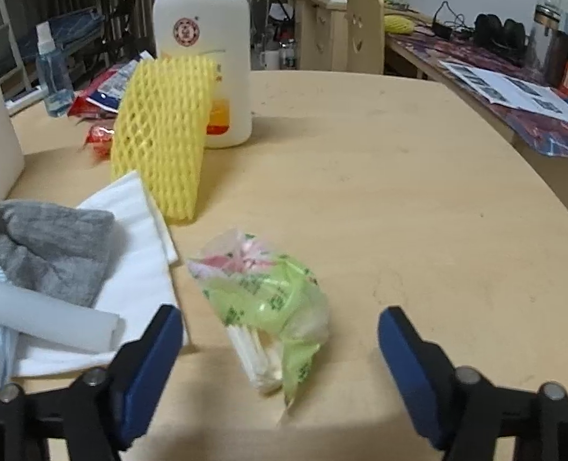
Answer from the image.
Prompt: Could you tell me how far apart the point at [295, 187] and the point at [362, 451] really are?
A. 175 millimetres
B. 87 millimetres
C. 353 millimetres
D. 714 millimetres
Response: A. 175 millimetres

Prompt: Kindly provide the distance between the point at [297, 354] and the point at [56, 270].
A. 59 millimetres
B. 131 millimetres
C. 40 millimetres
D. 88 millimetres
Response: B. 131 millimetres

Prompt: What distance separates the point at [369, 392] from the camera?
A. 134 millimetres
B. 61 millimetres
Response: A. 134 millimetres

